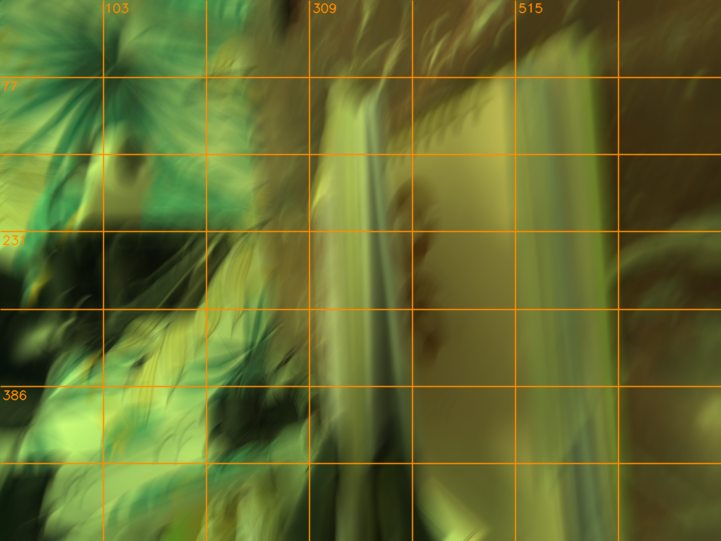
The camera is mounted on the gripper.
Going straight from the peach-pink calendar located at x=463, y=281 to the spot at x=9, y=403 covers 354 mm.
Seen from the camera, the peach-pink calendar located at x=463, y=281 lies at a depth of 126 mm.
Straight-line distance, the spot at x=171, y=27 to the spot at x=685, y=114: 934 mm.
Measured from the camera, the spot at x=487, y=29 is 174 mm away.
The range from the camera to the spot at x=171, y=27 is 693 mm.
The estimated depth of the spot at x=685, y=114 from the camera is 111 mm.
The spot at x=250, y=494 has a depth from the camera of 761 mm.
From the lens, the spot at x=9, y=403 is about 240 mm away.
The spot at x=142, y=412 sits 677 mm from the camera.
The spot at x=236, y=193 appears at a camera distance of 770 mm.
